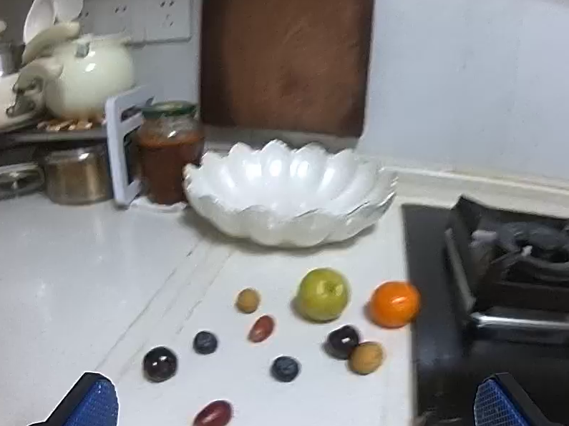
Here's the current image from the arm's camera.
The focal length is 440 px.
Say which is nearer to the lens: the tan round fruit at [367, 357] or the jar at [168, 138]. Answer in JSON.

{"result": "tan round fruit"}

How long does the jar at [168, 138] measure from end to end, in cm? A rough figure will do. Answer in JSON.

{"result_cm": 15}

How far is the jar at [168, 138] to the tan round fruit at [367, 357], in cm? A rough figure will do. Answer in JSON.

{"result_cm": 42}

